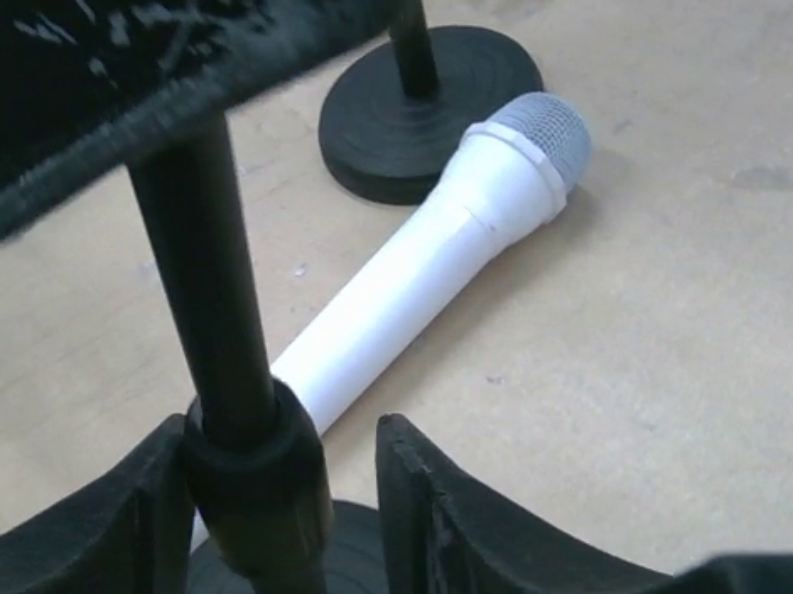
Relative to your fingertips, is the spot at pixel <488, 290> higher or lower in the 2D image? Higher.
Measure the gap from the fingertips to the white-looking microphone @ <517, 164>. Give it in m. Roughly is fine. 0.17
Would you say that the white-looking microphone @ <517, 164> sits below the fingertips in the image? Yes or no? No.
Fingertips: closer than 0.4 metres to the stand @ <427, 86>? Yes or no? Yes.
